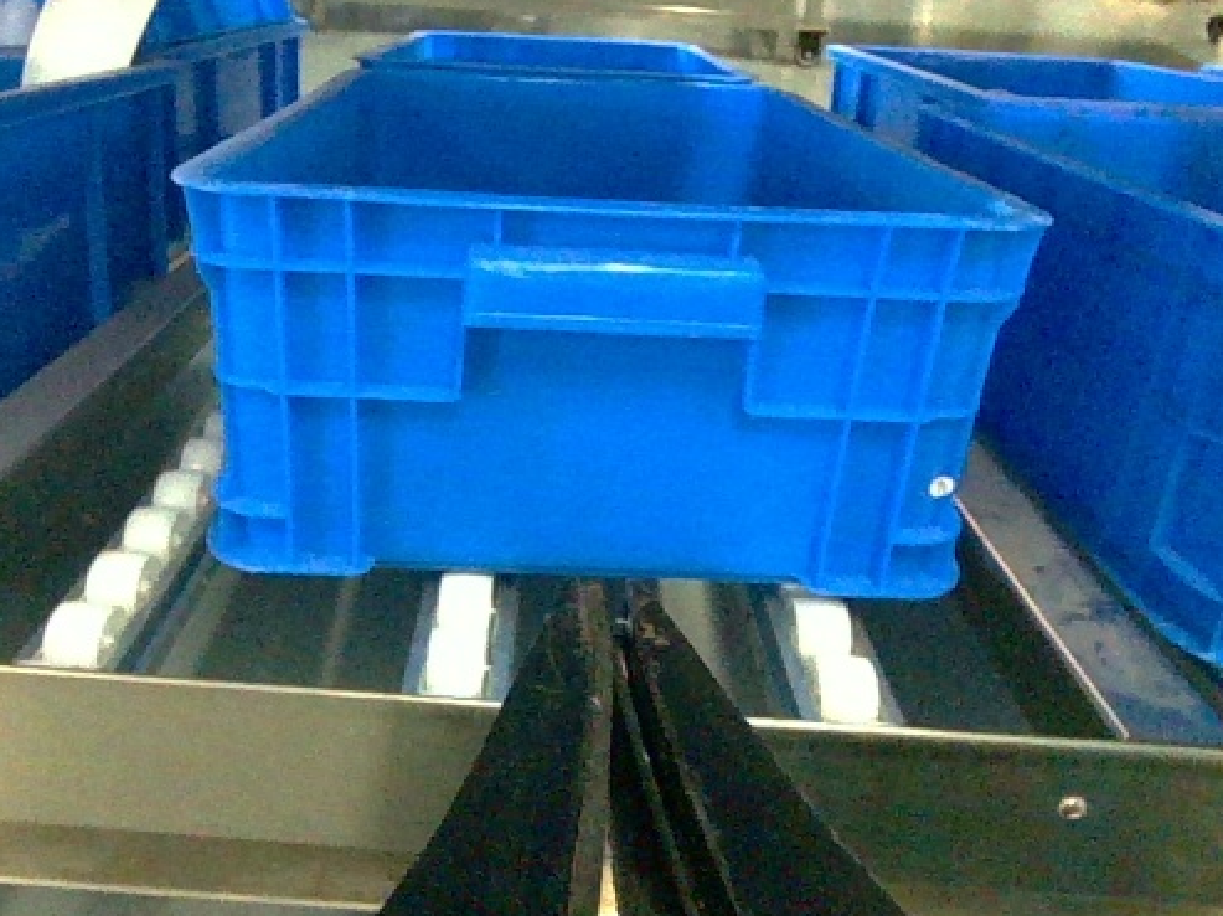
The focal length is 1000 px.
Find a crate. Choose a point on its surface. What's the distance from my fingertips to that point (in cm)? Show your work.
Where the fingertips would meet: at (611, 581), depth ~ 10.0 cm
Crate: at (549, 323), depth ~ 34.7 cm
Ahead = object depth - fingertip depth = 34.7 - 10.0 = 24.7 cm
Right of the fingertips ~ 0.0 cm
Down from the fingertips ~ -3.3 cm
Total distance = sqrt(ahead**2 + right**2 + down**2) = sqrt(24.7**2 + 0.0**2 + (-3.3)**2) = 24.9 cm
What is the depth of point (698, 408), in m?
0.381
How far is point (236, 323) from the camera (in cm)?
37.3
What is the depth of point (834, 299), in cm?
36.1
